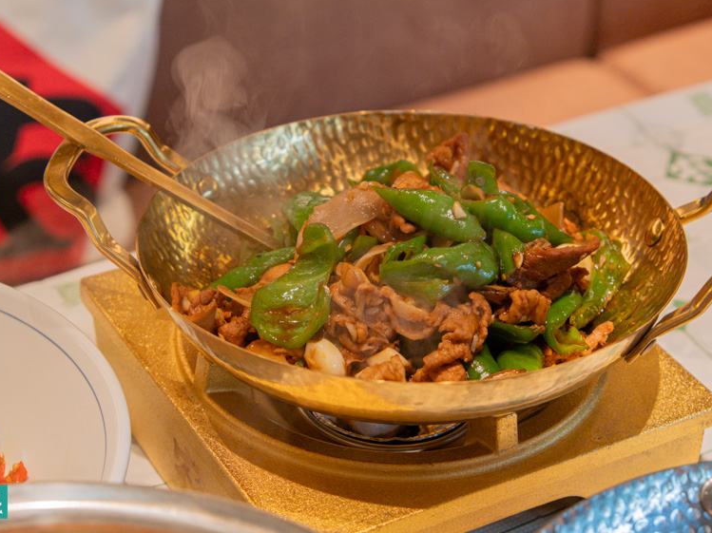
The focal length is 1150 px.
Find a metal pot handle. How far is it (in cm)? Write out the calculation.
Pixel: (87, 209)
Edge pixels: (106, 118), (146, 298)
Apparent size = sqrt((146 - 106)**2 + (298 - 118)**2) = 184 px
Real size ~ 8.1 cm
Distance = focal length * real size / apparent size = 1150 * 8.1 / 184 = 50.6 cm
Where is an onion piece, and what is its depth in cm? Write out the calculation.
Pixel: (346, 211)
Edge pixels: (298, 234), (379, 197)
Apparent size = sqrt((379 - 298)**2 + (234 - 197)**2) = 89 px
Real size ~ 4.1 cm
Distance = focal length * real size / apparent size = 1150 * 4.1 / 89 = 53.0 cm
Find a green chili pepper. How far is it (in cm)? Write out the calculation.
Pixel: (298, 293)
Edge pixels: (273, 342), (329, 229)
Apparent size = sqrt((329 - 273)**2 + (342 - 229)**2) = 126 px
Real size ~ 5.3 cm
Distance = focal length * real size / apparent size = 1150 * 5.3 / 126 = 48.4 cm
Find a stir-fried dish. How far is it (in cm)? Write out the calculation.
Pixel: (418, 281)
Edge pixels: (171, 293), (627, 266)
Apparent size = sqrt((627 - 171)**2 + (293 - 266)**2) = 457 px
Real size ~ 20.0 cm
Distance = focal length * real size / apparent size = 1150 * 20.0 / 457 = 50.3 cm
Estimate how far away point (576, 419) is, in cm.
50.5
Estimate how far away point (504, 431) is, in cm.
47.5
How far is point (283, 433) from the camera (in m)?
0.500
